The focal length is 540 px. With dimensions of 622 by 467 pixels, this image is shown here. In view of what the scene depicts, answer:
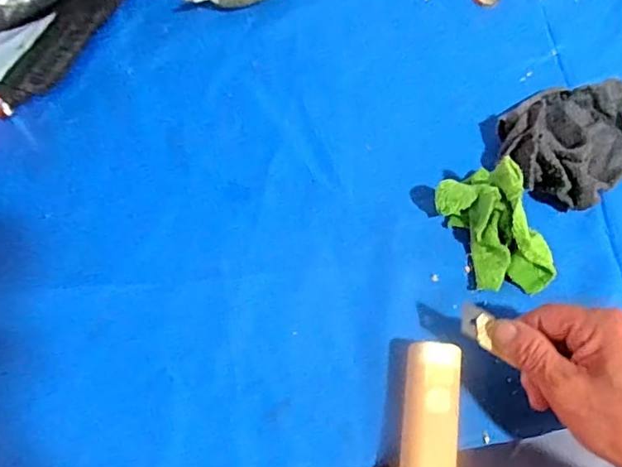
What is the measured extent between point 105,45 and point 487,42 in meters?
0.333

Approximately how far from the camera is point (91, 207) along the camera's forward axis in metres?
0.444

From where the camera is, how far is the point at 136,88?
494mm

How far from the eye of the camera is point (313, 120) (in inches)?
18.15

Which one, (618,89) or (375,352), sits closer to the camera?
(375,352)

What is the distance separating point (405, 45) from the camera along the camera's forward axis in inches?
19.40

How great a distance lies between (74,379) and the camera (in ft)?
1.273

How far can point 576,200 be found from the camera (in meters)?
0.385

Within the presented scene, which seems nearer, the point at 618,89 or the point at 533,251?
the point at 533,251

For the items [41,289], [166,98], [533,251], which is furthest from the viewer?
[166,98]

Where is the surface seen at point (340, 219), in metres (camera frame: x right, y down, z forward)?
(0.026, -0.009, 0.420)

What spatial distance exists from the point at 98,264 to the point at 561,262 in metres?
0.343

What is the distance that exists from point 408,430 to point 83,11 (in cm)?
46.0

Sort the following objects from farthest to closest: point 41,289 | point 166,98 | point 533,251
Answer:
point 166,98 → point 41,289 → point 533,251

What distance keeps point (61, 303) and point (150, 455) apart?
130 mm

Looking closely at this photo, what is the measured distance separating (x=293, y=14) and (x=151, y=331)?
0.306m

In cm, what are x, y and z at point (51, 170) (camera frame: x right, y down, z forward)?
(-19.6, -4.6, 46.3)

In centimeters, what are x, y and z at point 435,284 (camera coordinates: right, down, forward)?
(9.3, 3.8, 38.4)

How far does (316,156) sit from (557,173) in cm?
18.8

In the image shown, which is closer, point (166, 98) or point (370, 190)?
point (370, 190)

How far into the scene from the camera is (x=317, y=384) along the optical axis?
365 millimetres

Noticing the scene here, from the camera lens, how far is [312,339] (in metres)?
0.380

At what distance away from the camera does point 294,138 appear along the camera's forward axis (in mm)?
455
